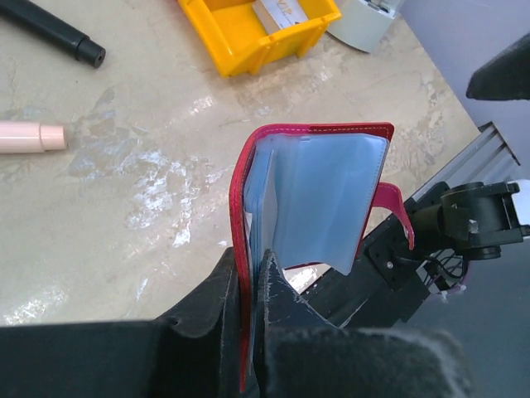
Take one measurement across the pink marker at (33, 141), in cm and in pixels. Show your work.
Real size ≈ 2.9 cm
Edge pixels: (33, 123), (33, 152)
Apparent size = 152 − 123 = 29 px
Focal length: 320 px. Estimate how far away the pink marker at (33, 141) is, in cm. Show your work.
Depth = focal length × real size ÷ apparent size = 320 × 2.9 ÷ 29 = 32.0 cm
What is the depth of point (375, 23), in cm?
48.8
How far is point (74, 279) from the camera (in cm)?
32.6
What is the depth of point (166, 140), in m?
0.391
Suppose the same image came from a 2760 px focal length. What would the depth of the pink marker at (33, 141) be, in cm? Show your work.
Depth = focal length × real size ÷ apparent size = 2760 × 2.9 ÷ 29 = 276.0 cm
